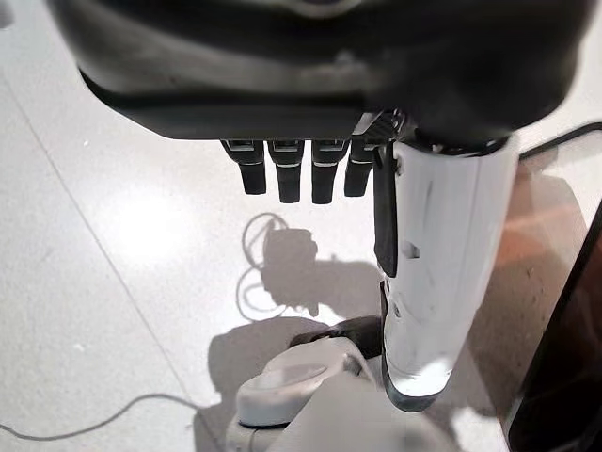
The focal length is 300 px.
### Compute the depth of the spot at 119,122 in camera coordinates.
About 550 millimetres.

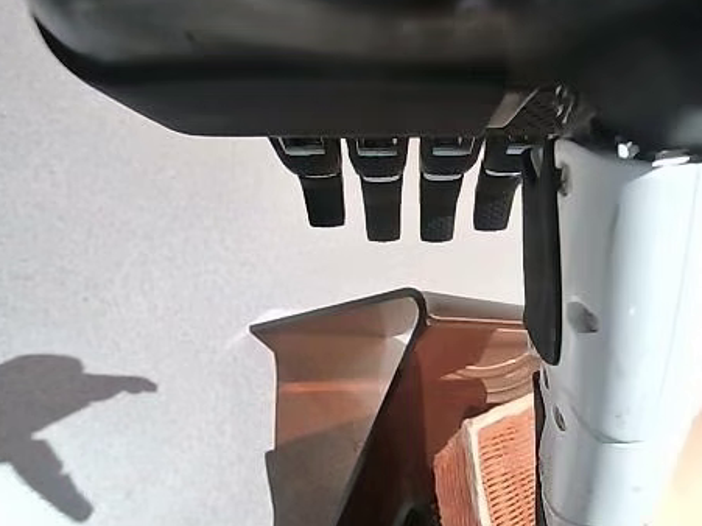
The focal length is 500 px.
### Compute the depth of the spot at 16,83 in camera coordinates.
About 576 millimetres.

